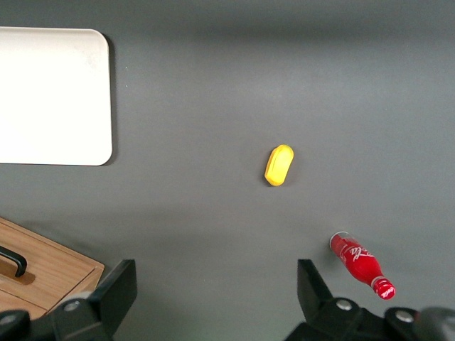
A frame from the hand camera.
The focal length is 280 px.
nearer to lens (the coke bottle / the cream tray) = coke bottle
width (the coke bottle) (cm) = 5.2
